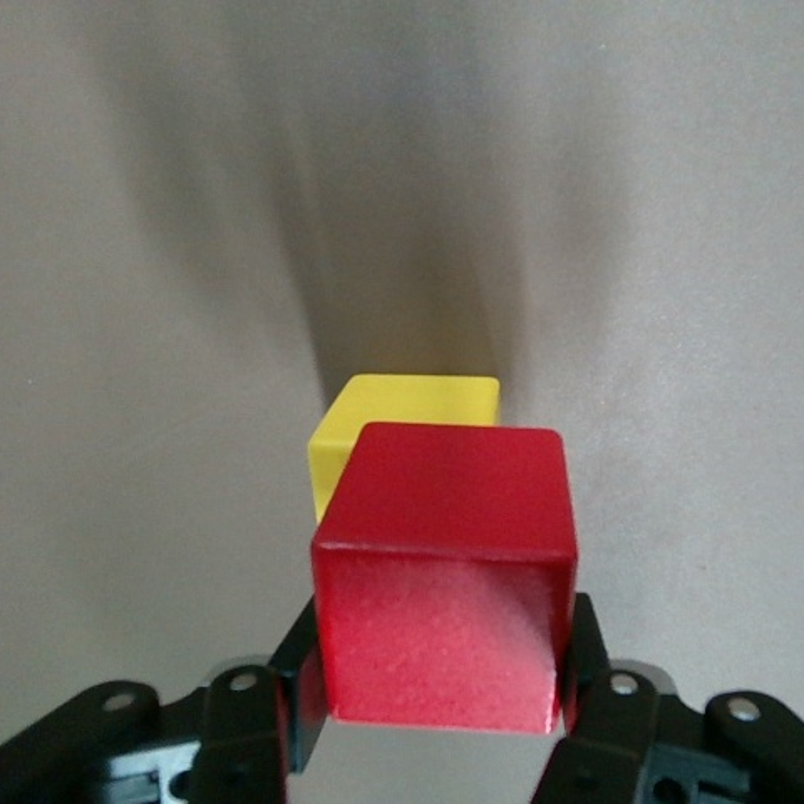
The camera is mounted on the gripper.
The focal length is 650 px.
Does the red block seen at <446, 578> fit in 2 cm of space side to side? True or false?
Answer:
False
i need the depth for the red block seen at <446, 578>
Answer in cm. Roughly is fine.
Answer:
12 cm
